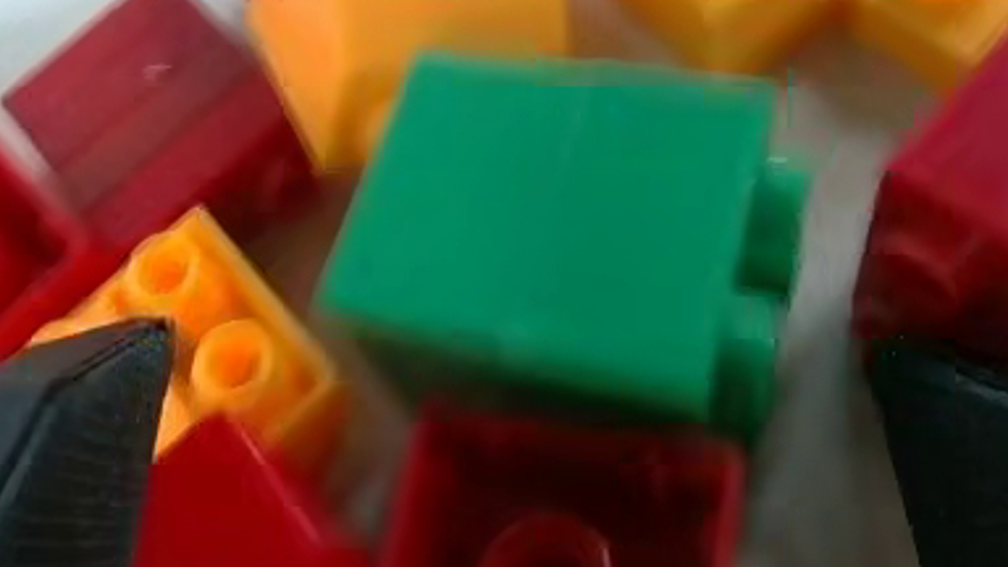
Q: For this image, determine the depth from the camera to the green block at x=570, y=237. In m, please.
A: Roughly 0.091 metres
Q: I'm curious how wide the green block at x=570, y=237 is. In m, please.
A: Roughly 0.042 metres
